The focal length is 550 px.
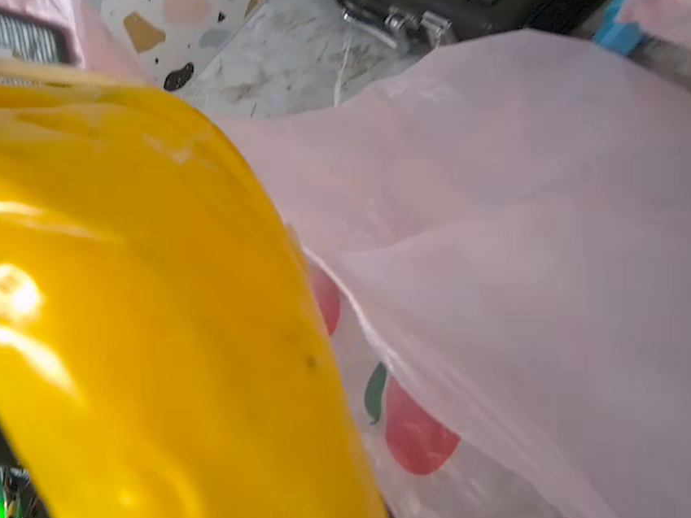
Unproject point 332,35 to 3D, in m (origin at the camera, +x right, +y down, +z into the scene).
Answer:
(-0.015, -0.204, 0.519)

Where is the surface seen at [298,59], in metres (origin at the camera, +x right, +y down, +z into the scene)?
(-0.049, -0.186, 0.527)

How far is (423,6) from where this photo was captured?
391 millimetres

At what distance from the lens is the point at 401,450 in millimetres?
333

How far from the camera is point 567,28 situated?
38.3cm

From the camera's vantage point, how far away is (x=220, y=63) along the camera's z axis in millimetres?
597

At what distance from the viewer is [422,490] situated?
321mm

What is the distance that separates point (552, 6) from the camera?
14.21 inches

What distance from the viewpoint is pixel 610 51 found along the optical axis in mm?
358

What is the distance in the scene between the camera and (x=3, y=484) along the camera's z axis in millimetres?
459

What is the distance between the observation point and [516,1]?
35.1 cm
